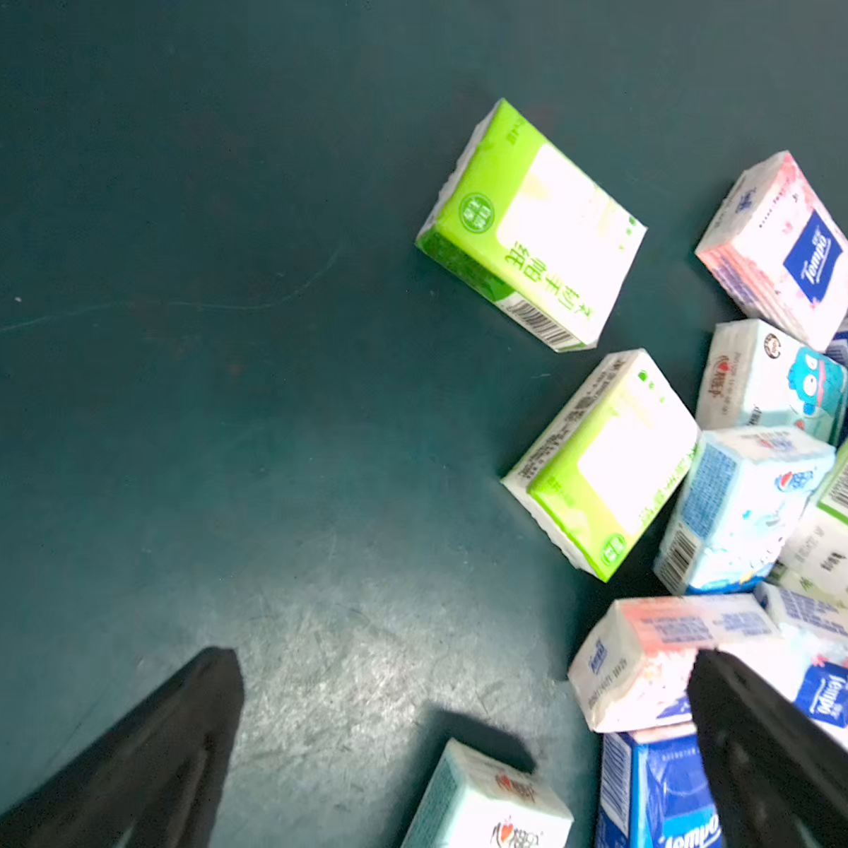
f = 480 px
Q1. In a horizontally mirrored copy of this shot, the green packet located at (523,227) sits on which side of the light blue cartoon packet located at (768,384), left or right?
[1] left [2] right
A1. [2]

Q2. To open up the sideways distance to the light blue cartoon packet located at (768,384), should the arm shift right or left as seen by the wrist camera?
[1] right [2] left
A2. [2]

